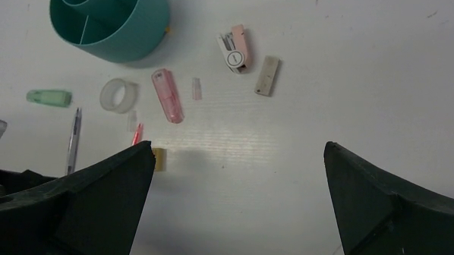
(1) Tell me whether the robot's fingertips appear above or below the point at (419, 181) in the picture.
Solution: Above.
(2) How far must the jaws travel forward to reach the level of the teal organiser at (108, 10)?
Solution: ~27.5 centimeters.
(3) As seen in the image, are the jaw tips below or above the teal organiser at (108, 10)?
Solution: Below.
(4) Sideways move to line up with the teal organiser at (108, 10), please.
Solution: Left by 18.4 centimeters.
